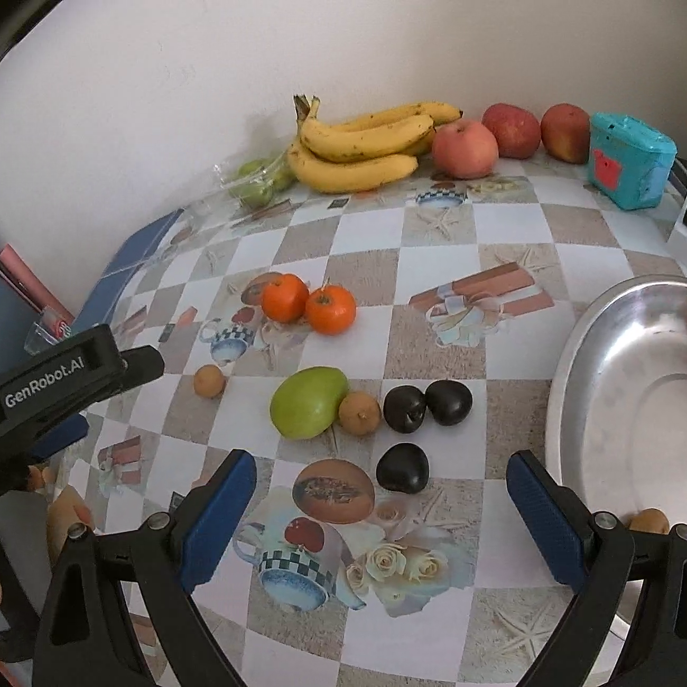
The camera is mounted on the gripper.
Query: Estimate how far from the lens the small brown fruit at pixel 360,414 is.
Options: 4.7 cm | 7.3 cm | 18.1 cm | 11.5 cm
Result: 18.1 cm
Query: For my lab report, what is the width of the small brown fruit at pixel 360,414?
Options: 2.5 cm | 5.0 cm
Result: 2.5 cm
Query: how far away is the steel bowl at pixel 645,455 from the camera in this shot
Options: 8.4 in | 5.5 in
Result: 5.5 in
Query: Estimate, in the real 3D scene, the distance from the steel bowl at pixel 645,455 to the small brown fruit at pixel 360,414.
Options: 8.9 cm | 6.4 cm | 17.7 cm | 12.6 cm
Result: 17.7 cm
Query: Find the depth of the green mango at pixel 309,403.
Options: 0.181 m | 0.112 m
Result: 0.181 m
